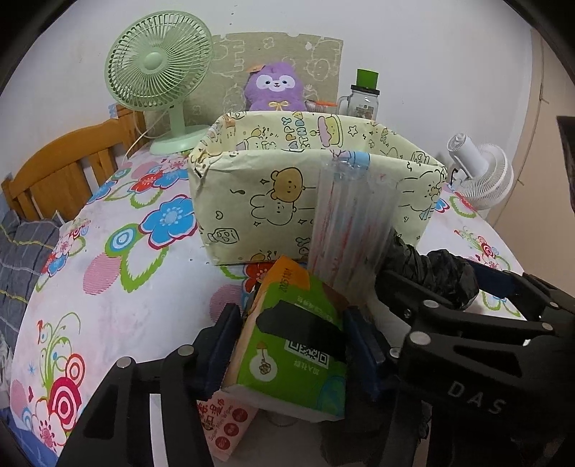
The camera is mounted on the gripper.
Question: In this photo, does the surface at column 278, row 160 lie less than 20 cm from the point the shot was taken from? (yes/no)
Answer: Yes.

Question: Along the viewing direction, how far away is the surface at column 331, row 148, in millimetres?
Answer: It's about 256 mm away.

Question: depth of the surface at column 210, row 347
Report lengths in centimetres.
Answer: Roughly 7.5 cm from the viewpoint.

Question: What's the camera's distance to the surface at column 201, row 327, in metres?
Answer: That's 0.144 m.

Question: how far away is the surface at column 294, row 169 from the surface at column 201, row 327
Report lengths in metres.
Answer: About 0.124 m apart.

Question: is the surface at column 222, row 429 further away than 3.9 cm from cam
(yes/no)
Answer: Yes.

